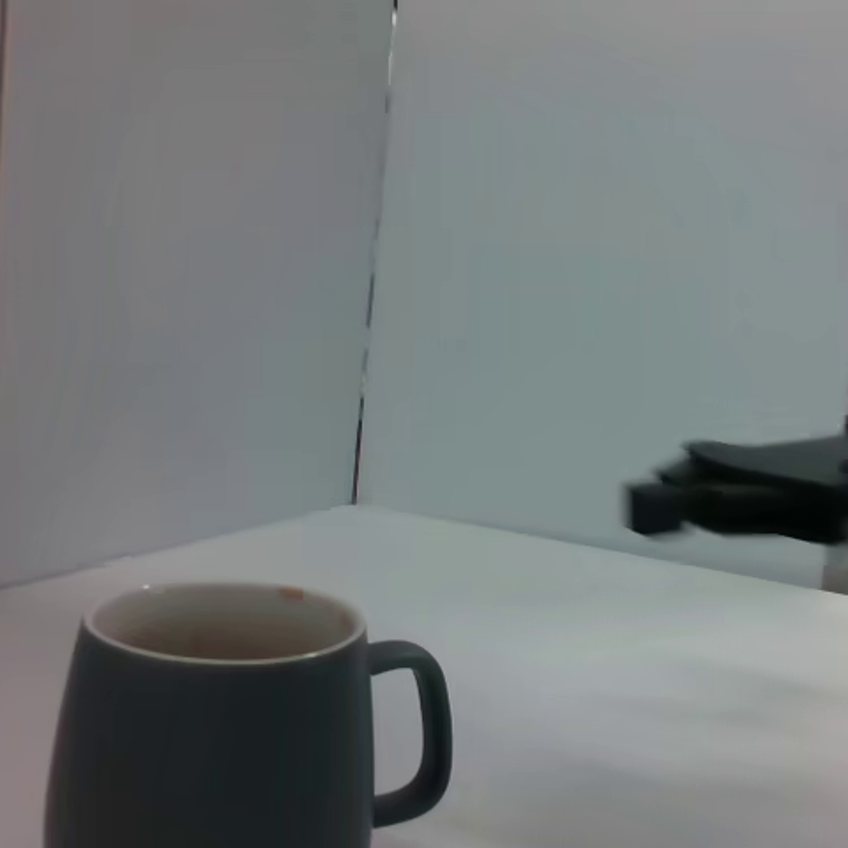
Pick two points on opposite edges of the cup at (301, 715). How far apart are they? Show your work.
Actual size ~ 11.8 cm
Edge pixels: (59, 715), (449, 715)
Size in pixels = 449 - 59 = 390 px
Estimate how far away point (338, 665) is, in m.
0.289
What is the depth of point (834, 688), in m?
0.559
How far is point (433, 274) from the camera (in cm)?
88.3
